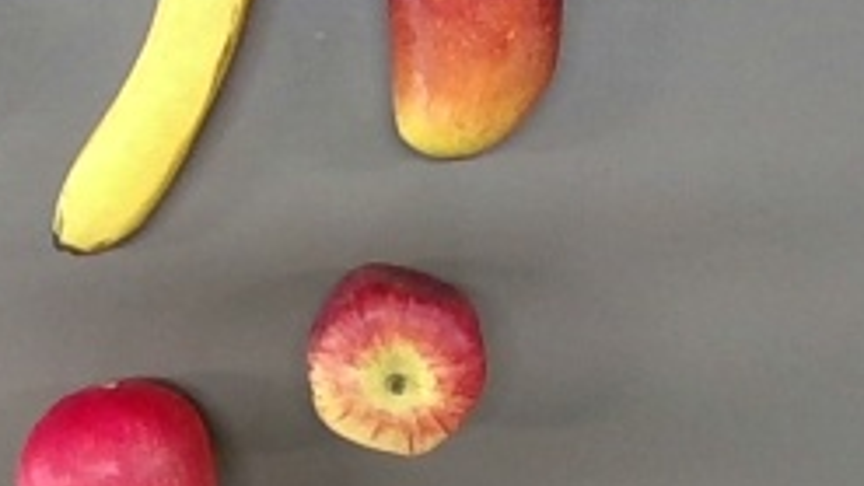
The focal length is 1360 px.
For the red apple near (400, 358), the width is 7 cm.
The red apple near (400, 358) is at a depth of 49 cm.
